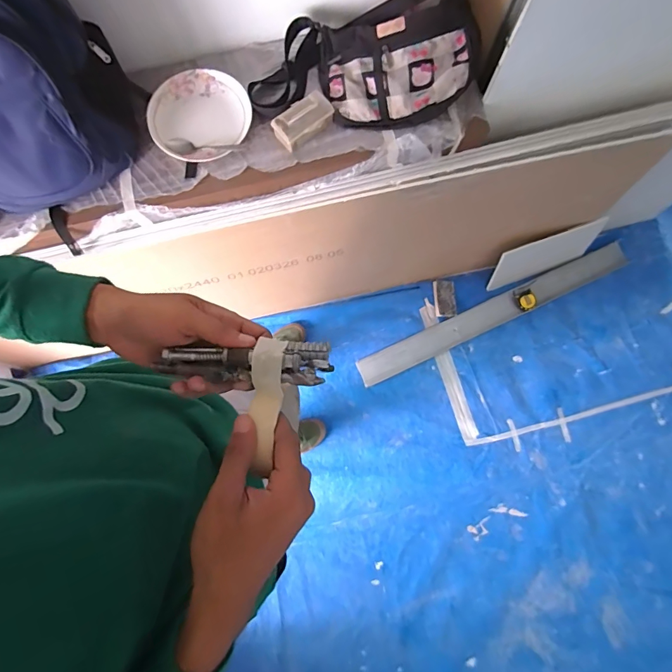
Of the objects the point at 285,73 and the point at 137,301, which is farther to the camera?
the point at 285,73

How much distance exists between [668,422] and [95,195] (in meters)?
1.894

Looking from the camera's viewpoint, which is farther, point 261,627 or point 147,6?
point 261,627

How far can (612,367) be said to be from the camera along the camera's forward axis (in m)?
1.464

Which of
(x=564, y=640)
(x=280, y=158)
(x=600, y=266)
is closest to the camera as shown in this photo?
(x=280, y=158)

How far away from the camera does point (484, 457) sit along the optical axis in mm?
1412

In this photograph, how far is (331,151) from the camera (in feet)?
2.932

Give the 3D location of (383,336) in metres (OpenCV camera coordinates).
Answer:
(0.176, -0.001, 1.491)

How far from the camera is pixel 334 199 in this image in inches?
37.32

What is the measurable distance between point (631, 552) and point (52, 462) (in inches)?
66.43

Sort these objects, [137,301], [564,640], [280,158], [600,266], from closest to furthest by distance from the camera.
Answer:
[137,301]
[280,158]
[564,640]
[600,266]

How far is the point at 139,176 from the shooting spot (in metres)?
0.879

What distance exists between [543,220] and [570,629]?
1317 millimetres

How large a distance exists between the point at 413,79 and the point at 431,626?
61.58 inches

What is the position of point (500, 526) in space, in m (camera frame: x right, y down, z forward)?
(0.560, 0.648, 1.372)

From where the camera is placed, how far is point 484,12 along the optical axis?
95.3 cm

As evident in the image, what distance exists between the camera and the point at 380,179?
3.094 feet

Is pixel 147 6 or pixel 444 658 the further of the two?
pixel 444 658

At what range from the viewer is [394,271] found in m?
1.383

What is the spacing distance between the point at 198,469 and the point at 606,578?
5.188 feet

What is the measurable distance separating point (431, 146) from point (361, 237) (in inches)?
12.15

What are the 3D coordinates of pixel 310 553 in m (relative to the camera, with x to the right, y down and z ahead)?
(-0.091, 0.764, 1.428)

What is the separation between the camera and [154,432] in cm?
39.0
